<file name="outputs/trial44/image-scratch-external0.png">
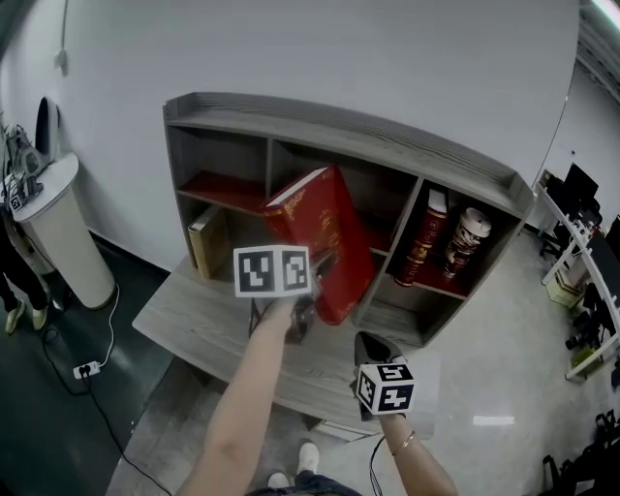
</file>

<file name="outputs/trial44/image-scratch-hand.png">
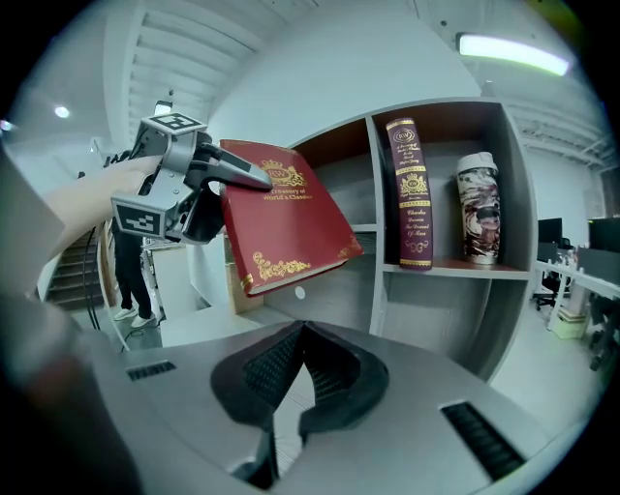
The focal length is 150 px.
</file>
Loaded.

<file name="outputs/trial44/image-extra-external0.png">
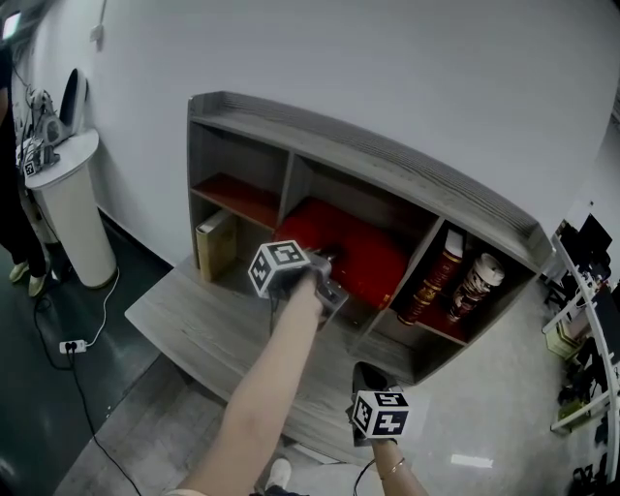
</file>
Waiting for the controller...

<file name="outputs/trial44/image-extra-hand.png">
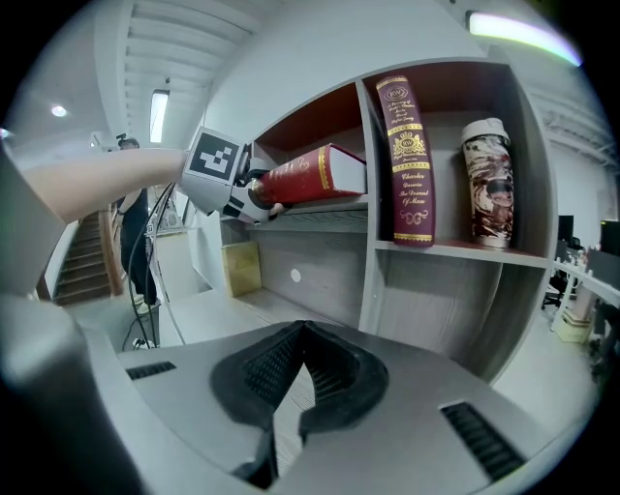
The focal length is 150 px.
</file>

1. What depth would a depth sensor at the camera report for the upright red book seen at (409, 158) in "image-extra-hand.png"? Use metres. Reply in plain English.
The scene depth at the upright red book seen at (409, 158) in "image-extra-hand.png" is 0.125 m.
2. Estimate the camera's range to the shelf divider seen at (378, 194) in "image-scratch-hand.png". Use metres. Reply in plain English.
The shelf divider seen at (378, 194) in "image-scratch-hand.png" lies at roughly 0.211 m from the camera.
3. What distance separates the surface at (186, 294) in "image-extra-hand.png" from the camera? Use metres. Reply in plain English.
Looking through the camera, the surface at (186, 294) in "image-extra-hand.png" is about 1.018 m away.
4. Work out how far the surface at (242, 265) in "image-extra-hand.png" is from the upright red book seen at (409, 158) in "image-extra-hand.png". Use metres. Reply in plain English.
The vector from the surface at (242, 265) in "image-extra-hand.png" to the upright red book seen at (409, 158) in "image-extra-hand.png" has a length of 0.635 m.
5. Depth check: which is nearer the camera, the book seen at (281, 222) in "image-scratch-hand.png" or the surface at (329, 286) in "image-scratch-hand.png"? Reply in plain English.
Of the surface at (329, 286) in "image-scratch-hand.png" and the book seen at (281, 222) in "image-scratch-hand.png", the one nearer the lens is the book seen at (281, 222) in "image-scratch-hand.png".
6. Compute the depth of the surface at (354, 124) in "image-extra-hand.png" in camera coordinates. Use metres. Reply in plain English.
The distance between the lens and the surface at (354, 124) in "image-extra-hand.png" is 0.276 m.
